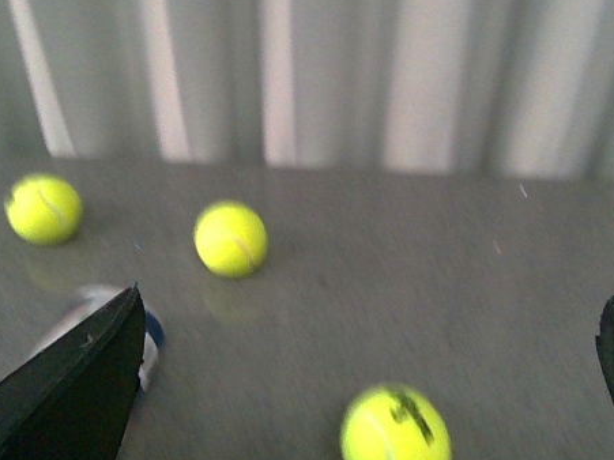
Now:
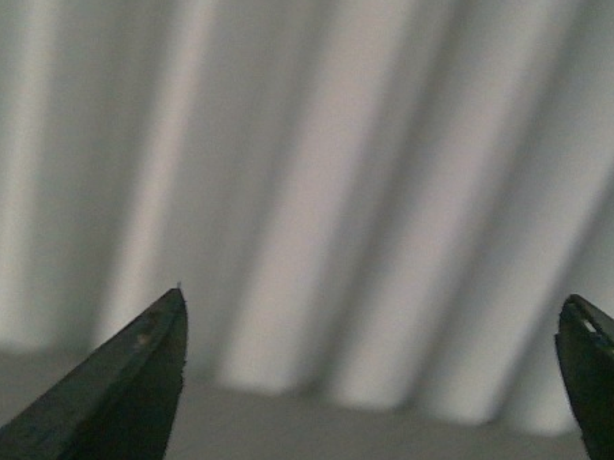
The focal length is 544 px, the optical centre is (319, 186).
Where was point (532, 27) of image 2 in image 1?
out of view
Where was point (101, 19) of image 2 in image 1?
out of view
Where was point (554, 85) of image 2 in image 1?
out of view
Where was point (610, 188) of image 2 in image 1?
out of view
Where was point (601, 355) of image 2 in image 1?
on the gripper
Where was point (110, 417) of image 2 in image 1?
on the gripper
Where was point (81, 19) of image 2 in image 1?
out of view
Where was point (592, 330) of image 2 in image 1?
on the gripper
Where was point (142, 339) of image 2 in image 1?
on the gripper
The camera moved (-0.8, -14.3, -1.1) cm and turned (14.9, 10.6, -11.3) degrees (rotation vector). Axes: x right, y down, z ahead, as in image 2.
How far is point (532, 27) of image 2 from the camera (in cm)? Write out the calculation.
Same point in image 1: out of view, so can't triangulate
Depth ≈ 53.9 cm
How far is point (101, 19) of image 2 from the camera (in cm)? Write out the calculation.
Same point in image 1: out of view, so can't triangulate
Depth ≈ 52.6 cm
